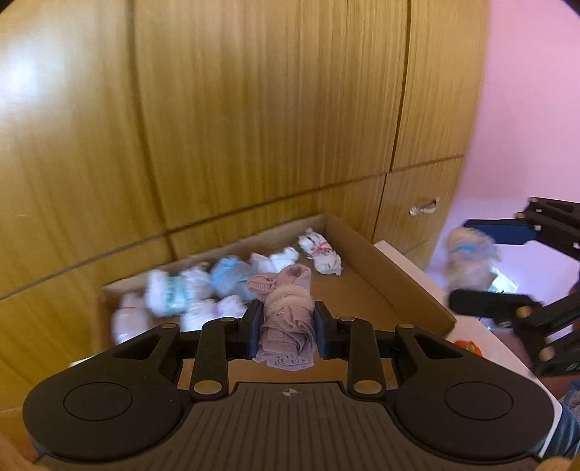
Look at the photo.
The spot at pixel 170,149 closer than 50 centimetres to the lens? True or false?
true
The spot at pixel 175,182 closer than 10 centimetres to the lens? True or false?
false
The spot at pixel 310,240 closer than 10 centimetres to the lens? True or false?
false
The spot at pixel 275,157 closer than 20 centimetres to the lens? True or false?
false
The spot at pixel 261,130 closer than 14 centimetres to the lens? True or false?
false
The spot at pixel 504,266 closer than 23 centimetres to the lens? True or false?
false
